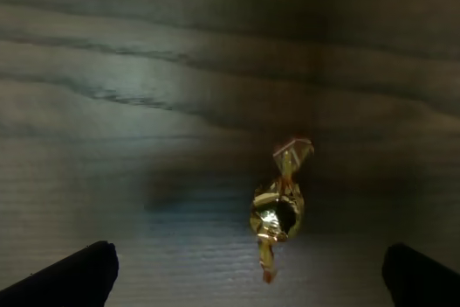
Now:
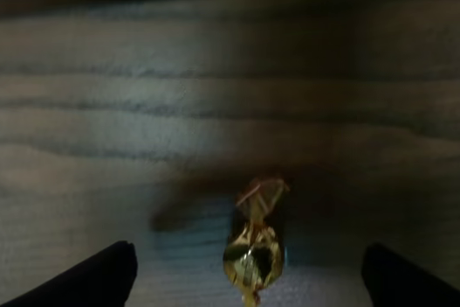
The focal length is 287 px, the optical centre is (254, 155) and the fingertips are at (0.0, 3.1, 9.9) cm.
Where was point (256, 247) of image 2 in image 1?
[284, 200]
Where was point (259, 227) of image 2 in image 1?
[287, 182]
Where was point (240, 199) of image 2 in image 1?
[275, 152]
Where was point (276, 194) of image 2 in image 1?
[304, 152]
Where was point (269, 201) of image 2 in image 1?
[299, 157]
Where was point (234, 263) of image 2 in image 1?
[260, 213]
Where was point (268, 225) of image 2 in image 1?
[294, 181]
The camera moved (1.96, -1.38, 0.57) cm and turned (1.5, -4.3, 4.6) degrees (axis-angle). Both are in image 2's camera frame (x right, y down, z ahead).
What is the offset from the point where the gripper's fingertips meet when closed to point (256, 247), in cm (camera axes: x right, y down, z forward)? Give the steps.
In image 1: (284, 200)
Lens distortion: small
Corrected for the turn = (284, 200) rotated by (-1.5, 4.3, -4.6) degrees = (310, 205)
Parallax in x = 310 − 256 = 54 px
Pixels from centre = 310 − 254 = 56 px
Depth = (focal length × move right − pixels from centre × move ahead) ÷ parallax = (287 × 1.96 − 56 × 0.57) ÷ 54 = (562.52 − 31.92) ÷ 54 = 530.6 ÷ 54 = 9.8 cm
Right of the camera = (x − centre x) × depth ÷ focal length = (256 − 254) × 9.8 ÷ 287 = 0.1 cm
Down from the camera = (y − centre y) × depth ÷ focal length = (247 − 155) × 9.8 ÷ 287 = 3.1 cm
Offset = (right, down, depth) − fingertips = (0.1, 3.1, 9.8) − (0.0, 3.1, 9.9) = (0.1, 0.0, -0.1) cm
Between the fingers? yes
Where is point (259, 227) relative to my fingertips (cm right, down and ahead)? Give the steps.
In image 1: (287, 182)
Lens distortion: small
Corrected for the turn = (287, 182) rotated by (-1.5, 4.3, -4.6) degrees = (312, 186)
Parallax in x = 312 − 259 = 53 px
Pixels from centre = 312 − 254 = 58 px
Depth = (focal length × move right − pixels from centre × move ahead) ÷ parallax = (287 × 1.96 − 58 × 0.57) ÷ 53 = (562.52 − 33.06) ÷ 53 = 529.46 ÷ 53 = 10.0 cm
Right of the camera = (x − centre x) × depth ÷ focal length = (259 − 254) × 10.0 ÷ 287 = 0.2 cm
Down from the camera = (y − centre y) × depth ÷ focal length = (227 − 155) × 10.0 ÷ 287 = 2.5 cm
Offset = (right, down, depth) − fingertips = (0.2, 2.5, 10.0) − (0.0, 3.1, 9.9) = (0.2, -0.6, 0.1) cm
Between the fingers? yes
